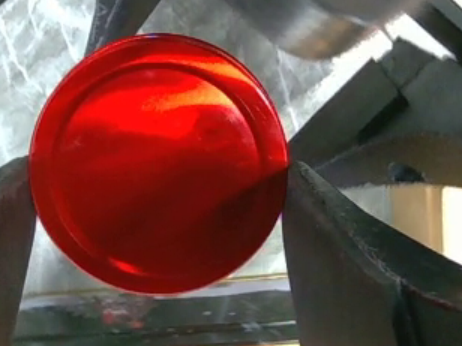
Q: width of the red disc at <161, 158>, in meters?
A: about 0.060 meters
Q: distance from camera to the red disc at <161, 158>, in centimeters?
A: about 13.8 centimeters
